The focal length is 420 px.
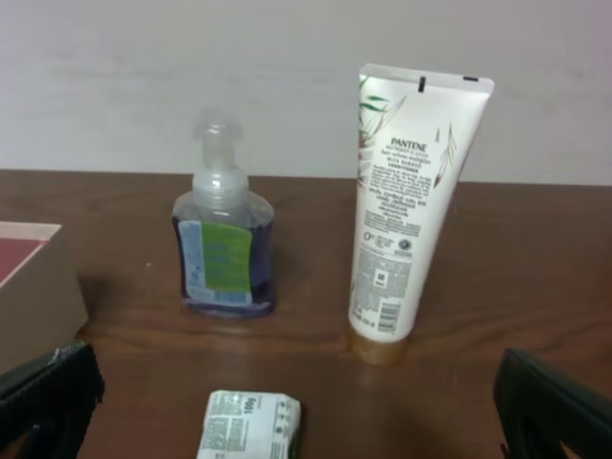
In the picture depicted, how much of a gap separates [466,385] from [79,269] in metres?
0.361

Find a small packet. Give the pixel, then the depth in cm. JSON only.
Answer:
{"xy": [253, 425], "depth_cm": 23.9}

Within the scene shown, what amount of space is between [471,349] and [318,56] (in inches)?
15.43

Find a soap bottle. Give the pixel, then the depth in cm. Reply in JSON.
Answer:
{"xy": [225, 242], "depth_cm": 31.0}

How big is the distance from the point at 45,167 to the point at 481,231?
616 mm

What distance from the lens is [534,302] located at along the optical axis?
394 mm

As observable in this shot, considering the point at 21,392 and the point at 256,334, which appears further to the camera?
the point at 256,334

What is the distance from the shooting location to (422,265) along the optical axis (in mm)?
277

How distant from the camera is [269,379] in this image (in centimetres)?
30.2

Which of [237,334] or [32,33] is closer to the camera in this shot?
[237,334]

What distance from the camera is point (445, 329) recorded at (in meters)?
0.357

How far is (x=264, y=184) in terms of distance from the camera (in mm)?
593

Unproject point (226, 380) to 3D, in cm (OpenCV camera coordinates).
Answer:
(-5.8, 11.0, 29.8)

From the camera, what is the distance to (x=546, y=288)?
415mm

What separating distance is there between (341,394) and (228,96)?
41.4 cm

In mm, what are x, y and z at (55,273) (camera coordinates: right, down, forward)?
(-181, 32, 290)

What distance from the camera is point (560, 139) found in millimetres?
603

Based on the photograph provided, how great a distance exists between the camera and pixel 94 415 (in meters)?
0.267

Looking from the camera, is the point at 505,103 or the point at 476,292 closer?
the point at 476,292

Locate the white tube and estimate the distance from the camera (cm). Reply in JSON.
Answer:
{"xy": [412, 205], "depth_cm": 25.4}
